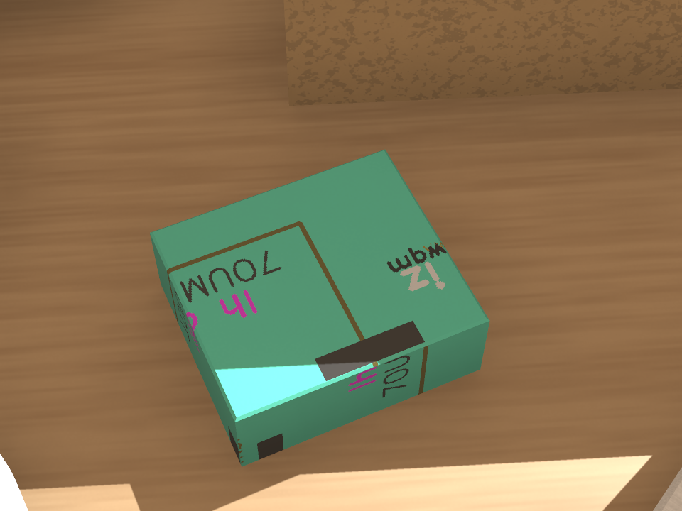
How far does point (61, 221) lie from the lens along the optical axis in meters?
0.404

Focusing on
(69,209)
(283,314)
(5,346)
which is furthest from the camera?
(69,209)

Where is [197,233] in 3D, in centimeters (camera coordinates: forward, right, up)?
(36.5, -4.2, 0.6)

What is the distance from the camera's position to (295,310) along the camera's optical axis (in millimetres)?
350

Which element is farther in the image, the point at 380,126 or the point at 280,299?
the point at 380,126

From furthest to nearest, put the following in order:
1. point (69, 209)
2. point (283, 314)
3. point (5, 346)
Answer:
point (69, 209) → point (5, 346) → point (283, 314)

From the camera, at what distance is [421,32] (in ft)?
1.333

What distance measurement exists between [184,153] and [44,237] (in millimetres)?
55

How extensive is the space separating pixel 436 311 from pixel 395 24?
4.16 inches

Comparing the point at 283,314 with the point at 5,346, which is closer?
the point at 283,314

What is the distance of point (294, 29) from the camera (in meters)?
0.402

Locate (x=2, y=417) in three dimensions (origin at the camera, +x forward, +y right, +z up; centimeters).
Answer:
(36.4, -10.0, -4.8)

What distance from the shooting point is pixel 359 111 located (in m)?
0.431

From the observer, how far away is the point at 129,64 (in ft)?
1.454

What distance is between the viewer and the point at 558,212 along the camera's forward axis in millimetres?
406

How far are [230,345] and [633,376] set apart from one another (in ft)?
0.402

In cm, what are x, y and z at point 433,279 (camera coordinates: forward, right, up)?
(35.6, 2.7, -0.7)

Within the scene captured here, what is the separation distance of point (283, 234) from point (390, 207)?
0.033 m

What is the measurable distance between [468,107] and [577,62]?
0.040m

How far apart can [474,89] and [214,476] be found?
0.545ft

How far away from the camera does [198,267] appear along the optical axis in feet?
1.175

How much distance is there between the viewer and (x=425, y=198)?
410mm

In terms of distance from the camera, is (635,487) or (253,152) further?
(253,152)
